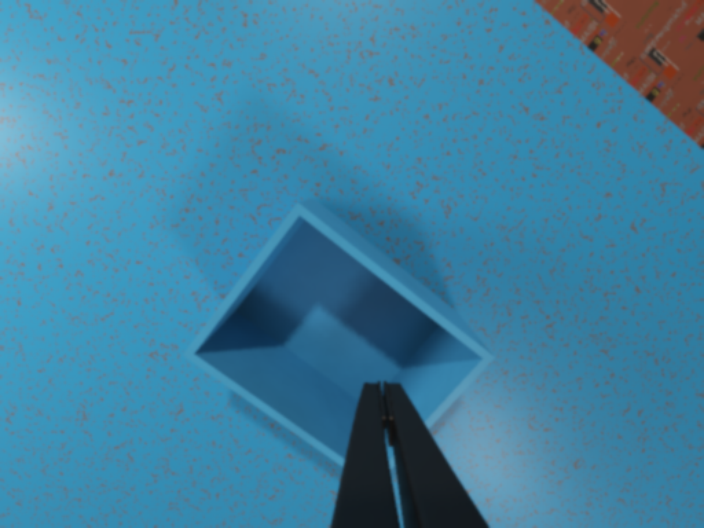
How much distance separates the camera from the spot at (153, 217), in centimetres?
roughly 29.9 centimeters
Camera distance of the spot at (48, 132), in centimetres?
roughly 28.7 centimeters
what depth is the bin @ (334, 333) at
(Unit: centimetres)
roughly 31.3 centimeters
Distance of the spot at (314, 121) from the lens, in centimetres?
roughly 28.4 centimeters
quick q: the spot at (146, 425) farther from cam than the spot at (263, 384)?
yes
